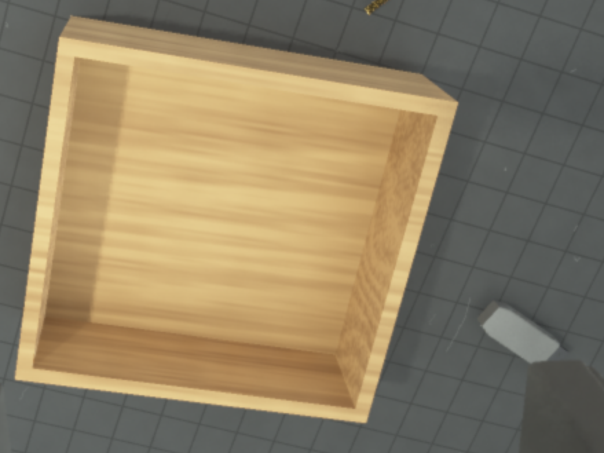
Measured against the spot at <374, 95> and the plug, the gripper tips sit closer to the spot at <374, 95>.
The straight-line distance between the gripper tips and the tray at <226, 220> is 24.8 centimetres.
